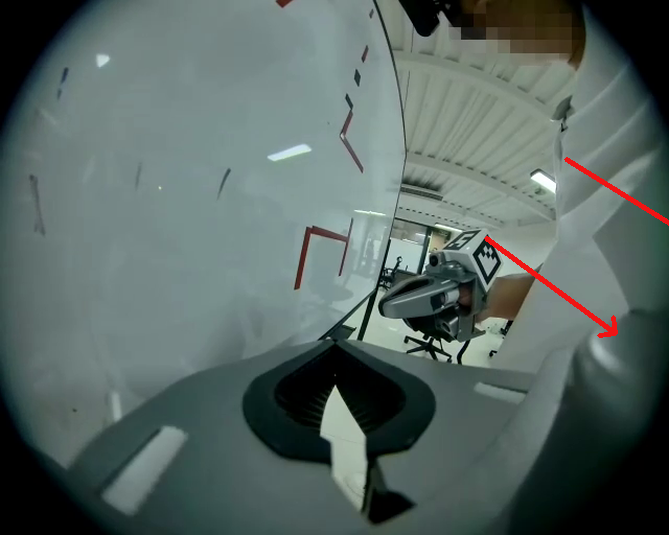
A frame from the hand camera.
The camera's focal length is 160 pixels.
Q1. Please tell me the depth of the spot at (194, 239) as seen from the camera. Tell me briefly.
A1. Maybe 3.1 inches.

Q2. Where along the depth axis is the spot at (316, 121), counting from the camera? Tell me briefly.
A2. Approximately 5.4 inches.

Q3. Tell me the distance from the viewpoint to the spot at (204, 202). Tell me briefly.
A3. Its depth is about 3.1 inches.

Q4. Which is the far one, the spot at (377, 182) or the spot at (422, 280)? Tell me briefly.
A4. The spot at (377, 182), it's more distant.

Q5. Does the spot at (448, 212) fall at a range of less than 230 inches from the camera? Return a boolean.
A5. true

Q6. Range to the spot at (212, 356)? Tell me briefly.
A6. Depth: 4.1 inches.

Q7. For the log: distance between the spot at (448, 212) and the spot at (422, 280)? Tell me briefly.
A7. 174.6 inches

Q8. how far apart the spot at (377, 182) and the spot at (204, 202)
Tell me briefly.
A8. Around 16.8 inches.

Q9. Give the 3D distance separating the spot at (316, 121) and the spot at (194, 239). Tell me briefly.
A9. Roughly 6.6 inches in a straight line.

